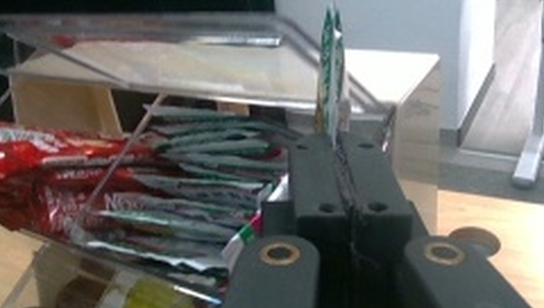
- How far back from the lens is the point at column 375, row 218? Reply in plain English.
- About 7.7 cm.
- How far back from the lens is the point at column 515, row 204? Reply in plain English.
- About 52.4 cm.
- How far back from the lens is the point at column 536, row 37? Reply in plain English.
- About 286.1 cm.
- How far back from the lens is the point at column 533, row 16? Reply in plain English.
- About 321.1 cm.
